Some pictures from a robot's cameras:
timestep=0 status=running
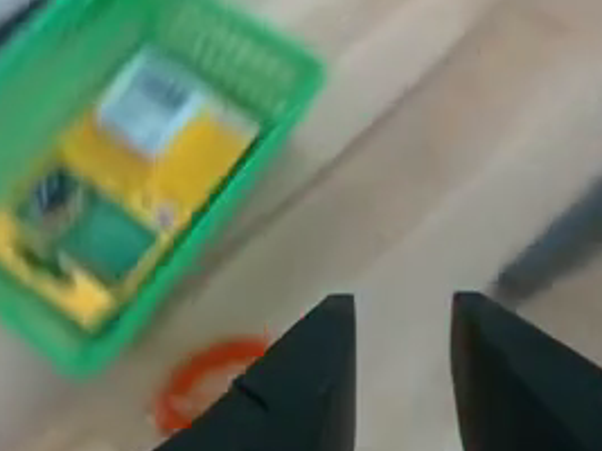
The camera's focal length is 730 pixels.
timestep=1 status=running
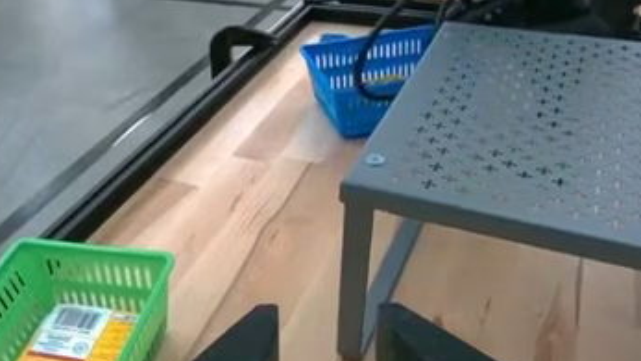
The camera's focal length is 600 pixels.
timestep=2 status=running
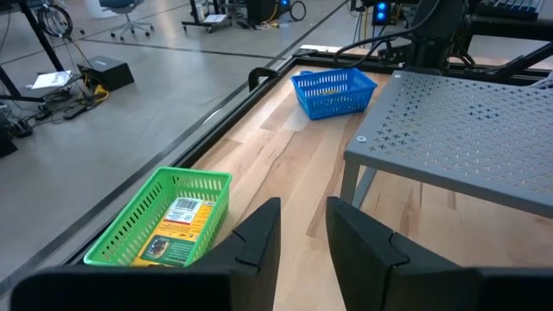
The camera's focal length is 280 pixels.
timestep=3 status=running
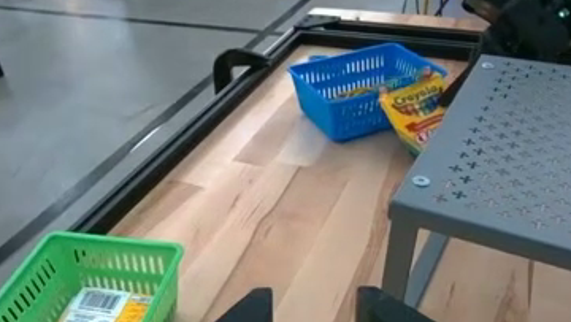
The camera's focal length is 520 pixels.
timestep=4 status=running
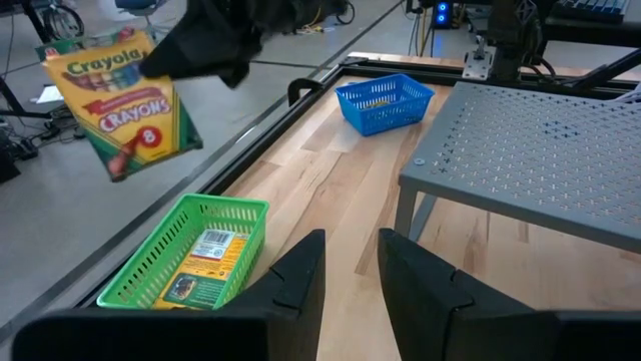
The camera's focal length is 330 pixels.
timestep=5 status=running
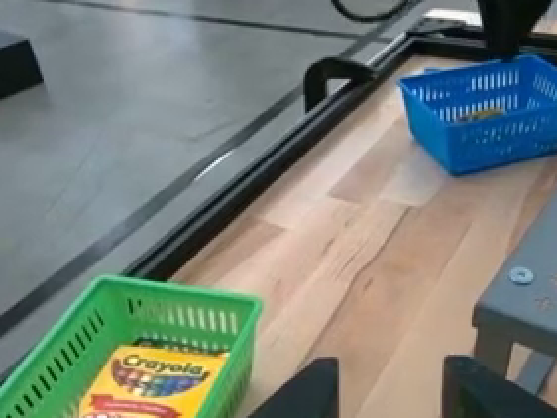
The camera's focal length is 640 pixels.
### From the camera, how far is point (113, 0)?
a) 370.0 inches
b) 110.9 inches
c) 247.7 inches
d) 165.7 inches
d) 165.7 inches

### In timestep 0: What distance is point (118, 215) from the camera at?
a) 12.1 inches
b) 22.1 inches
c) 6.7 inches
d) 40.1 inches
a) 12.1 inches

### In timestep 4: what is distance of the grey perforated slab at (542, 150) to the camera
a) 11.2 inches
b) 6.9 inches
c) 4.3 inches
a) 11.2 inches

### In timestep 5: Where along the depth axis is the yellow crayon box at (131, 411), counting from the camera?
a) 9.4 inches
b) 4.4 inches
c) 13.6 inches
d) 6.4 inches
c) 13.6 inches

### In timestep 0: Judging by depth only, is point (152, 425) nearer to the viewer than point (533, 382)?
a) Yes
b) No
b) No

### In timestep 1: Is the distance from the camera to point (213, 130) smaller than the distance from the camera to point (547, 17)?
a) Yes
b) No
b) No

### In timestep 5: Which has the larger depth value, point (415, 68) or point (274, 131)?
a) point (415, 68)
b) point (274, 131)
b) point (274, 131)

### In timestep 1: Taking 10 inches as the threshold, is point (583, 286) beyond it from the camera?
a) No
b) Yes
b) Yes

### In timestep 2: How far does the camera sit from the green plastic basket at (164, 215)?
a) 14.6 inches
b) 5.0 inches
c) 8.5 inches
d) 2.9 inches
a) 14.6 inches

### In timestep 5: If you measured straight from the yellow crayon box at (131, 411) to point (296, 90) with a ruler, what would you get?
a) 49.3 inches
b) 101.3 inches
b) 101.3 inches

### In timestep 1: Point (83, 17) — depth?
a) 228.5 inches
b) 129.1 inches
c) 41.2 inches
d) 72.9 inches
b) 129.1 inches

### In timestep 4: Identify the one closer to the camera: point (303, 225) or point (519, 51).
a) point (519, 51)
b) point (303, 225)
b) point (303, 225)

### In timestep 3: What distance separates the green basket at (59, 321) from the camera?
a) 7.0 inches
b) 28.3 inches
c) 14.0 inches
c) 14.0 inches

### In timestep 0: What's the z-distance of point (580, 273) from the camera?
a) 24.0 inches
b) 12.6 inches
b) 12.6 inches

